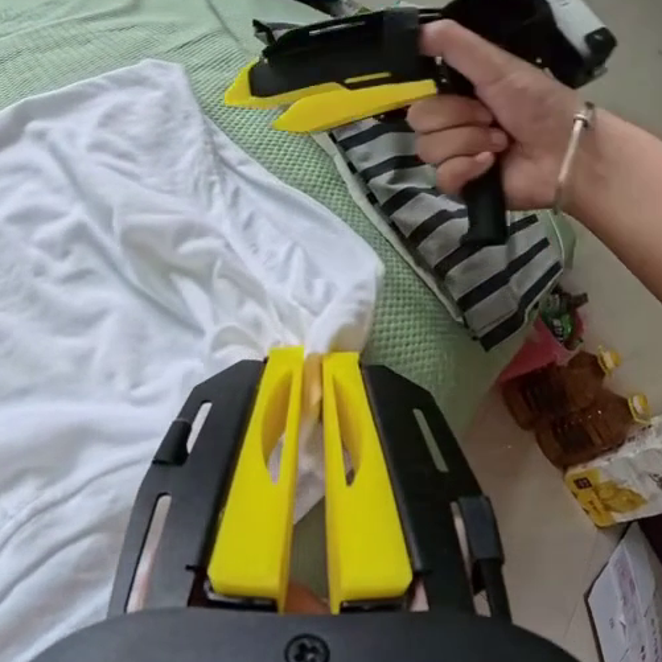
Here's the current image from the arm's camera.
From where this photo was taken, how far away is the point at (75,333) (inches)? Roughly 7.5 inches.
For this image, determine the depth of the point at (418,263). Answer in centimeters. Roughly 34.9 centimeters.
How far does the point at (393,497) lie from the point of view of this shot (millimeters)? Roughly 75 millimeters.
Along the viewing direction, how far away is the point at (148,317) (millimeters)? Roughly 211 millimeters.
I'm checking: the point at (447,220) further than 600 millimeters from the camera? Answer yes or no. No.
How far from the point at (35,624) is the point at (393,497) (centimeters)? Roughly 19.4 centimeters.
